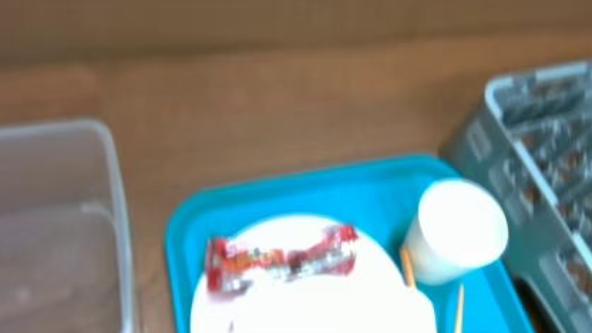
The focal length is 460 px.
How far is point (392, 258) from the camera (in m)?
0.448
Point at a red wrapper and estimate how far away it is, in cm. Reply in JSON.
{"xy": [241, 265], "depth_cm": 36.9}
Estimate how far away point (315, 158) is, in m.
0.489
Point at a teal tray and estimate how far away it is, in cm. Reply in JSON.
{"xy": [363, 194], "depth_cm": 47.6}
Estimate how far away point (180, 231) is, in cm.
41.8
